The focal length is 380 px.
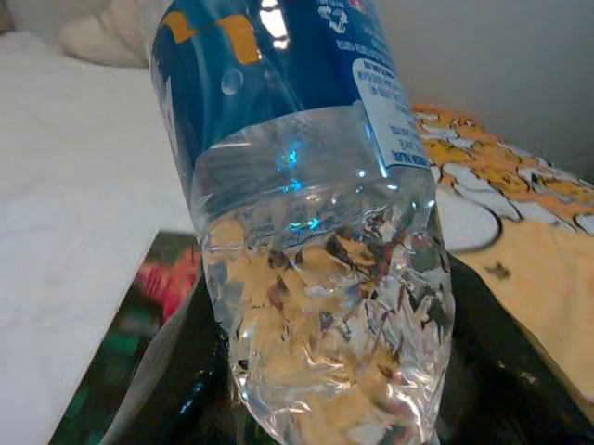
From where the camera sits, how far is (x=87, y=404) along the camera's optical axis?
0.709 feet

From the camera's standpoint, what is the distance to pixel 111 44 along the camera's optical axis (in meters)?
0.986

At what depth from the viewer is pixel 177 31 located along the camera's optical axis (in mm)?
73

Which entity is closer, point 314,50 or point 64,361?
point 314,50

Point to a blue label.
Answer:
[277,65]

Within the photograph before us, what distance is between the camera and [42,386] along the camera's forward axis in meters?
0.224

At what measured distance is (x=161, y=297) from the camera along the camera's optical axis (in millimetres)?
286

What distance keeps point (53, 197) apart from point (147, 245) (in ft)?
0.450

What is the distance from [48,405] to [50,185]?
0.286m

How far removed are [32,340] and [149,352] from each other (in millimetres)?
244

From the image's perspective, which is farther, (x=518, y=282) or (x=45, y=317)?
(x=518, y=282)

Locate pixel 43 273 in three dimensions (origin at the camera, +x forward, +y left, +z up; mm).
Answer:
(301, 202, -41)

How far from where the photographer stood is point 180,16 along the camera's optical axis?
7.3cm

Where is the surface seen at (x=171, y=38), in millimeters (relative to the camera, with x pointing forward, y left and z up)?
(74, 25, 36)

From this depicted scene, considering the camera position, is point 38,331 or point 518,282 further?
point 518,282

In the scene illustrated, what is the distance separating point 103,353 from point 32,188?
26.1cm

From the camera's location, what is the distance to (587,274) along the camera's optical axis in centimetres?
34.2

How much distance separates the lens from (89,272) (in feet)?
1.016
